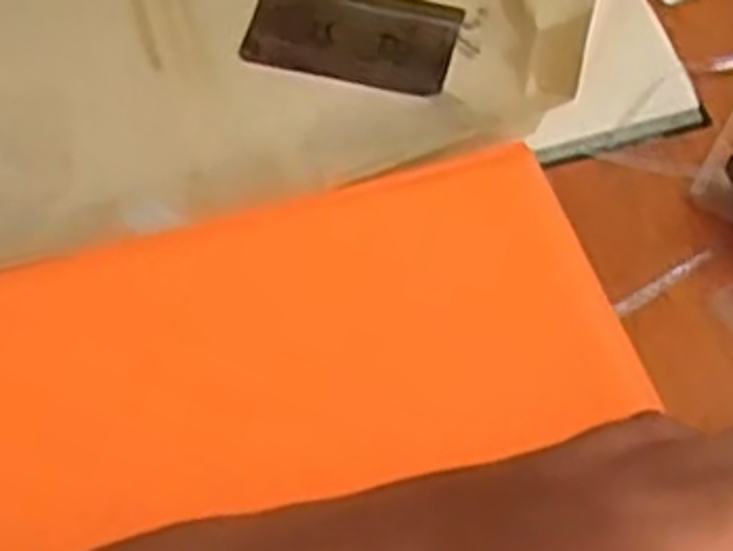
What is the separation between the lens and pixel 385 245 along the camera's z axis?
15.85 inches

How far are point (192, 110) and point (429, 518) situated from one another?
0.662 ft

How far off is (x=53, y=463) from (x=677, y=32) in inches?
11.43

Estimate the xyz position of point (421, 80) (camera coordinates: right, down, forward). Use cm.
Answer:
(2.1, -7.4, 44.9)

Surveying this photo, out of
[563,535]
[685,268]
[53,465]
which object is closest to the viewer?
[563,535]

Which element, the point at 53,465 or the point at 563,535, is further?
the point at 53,465

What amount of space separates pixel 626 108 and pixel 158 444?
0.213m

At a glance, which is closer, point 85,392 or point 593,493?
point 593,493

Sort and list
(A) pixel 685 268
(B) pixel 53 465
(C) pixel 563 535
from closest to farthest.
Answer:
(C) pixel 563 535 < (B) pixel 53 465 < (A) pixel 685 268

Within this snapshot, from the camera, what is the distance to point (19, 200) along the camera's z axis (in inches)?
16.21

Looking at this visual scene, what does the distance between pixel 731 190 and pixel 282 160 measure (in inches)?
6.45

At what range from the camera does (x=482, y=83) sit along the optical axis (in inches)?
17.59

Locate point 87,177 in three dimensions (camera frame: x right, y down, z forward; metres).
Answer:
(-0.098, -0.034, 0.420)

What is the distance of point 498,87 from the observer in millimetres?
445

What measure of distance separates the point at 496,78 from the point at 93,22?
0.156 m

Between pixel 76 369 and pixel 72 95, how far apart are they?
0.112 meters

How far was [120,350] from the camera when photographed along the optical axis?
0.386 m

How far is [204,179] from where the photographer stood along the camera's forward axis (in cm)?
42.2

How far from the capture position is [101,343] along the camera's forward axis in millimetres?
386

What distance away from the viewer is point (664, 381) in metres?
0.389

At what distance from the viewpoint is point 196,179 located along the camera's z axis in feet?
1.387

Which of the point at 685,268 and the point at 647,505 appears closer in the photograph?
the point at 647,505

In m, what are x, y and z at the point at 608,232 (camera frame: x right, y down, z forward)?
(0.086, -0.015, 0.418)
